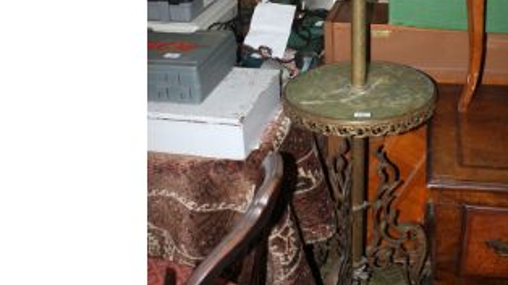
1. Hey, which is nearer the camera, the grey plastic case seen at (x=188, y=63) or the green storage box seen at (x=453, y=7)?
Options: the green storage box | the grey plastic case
the grey plastic case
